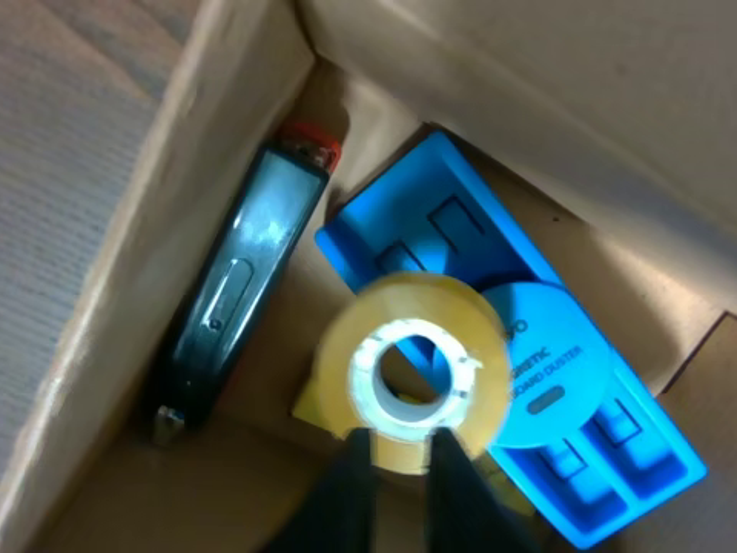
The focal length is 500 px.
Would you say the spot at column 214, row 346 sits under 0.2 metres away from the camera?
Answer:
yes
Which sits further from the lens, the spot at column 145, row 52 or the spot at column 664, row 295?
Answer:
the spot at column 664, row 295
Estimate depth: the spot at column 710, row 111. In meters, please.
Answer:
approx. 0.077 metres
I'd like to know the distance between the spot at column 664, row 295 and the spot at column 278, row 358. In meters, please.
Answer:
approx. 0.151 metres
what is distance of the spot at column 129, row 264 to the camera
In meters, please.
Answer:
approx. 0.078 metres
So how far away from us is the spot at column 278, row 358 in this picture? In meters, please.
Answer:
approx. 0.188 metres
What is the Euclidean distance between the spot at column 710, row 111 and the spot at column 214, row 346? In meters, please.
Answer:
approx. 0.131 metres
